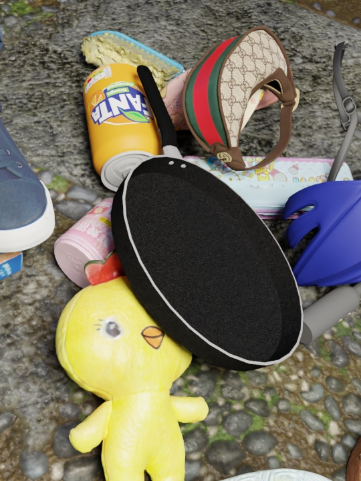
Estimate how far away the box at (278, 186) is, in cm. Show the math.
Opposite edges: (189, 162), (347, 164)
Real span across the view ~ 18.4 cm
Span in pixels = sqrt((347 - 189)**2 + (164 - 162)**2) = 158 px
Focal length ~ 610 px
Depth = focal length * real span / span in pixels = 610 * 18.4 / 158 = 71.0 cm
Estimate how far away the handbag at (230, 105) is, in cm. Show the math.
Opposite edges: (253, 27), (253, 169)
Real span across the view ~ 15.8 cm
Span in pixels = 169 - 27 = 142 px
Depth = focal length * real span / span in pixels = 610 * 15.8 / 142 = 67.9 cm
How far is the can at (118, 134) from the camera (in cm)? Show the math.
Opposite edges: (95, 70), (116, 190)
Real span across the view ~ 14.2 cm
Span in pixels = sqrt((116 - 95)**2 + (190 - 70)**2) = 122 px
Depth = focal length * real span / span in pixels = 610 * 14.2 / 122 = 71.0 cm
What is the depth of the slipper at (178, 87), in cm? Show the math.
Opposite edges: (173, 124), (276, 96)
Real span across the view ~ 13.2 cm
Span in pixels = sqrt((276 - 173)**2 + (124 - 96)**2) = 107 px
Depth = focal length * real span / span in pixels = 610 * 13.2 / 107 = 75.3 cm
